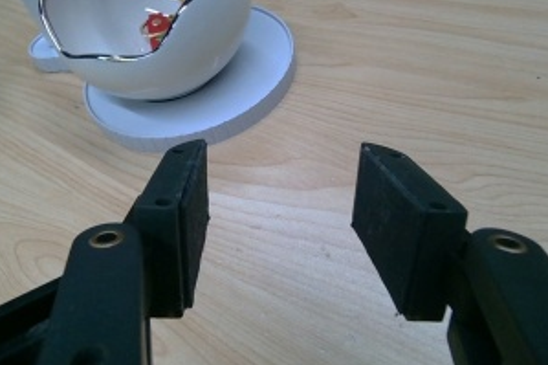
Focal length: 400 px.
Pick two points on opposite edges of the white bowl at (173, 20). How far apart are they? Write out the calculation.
Real size ≈ 13.0 cm
Edge pixels: (43, 20), (246, 20)
Apparent size = 246 - 43 = 203 px
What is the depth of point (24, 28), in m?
0.43
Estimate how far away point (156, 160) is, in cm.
27.0
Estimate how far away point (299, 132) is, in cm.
26.2
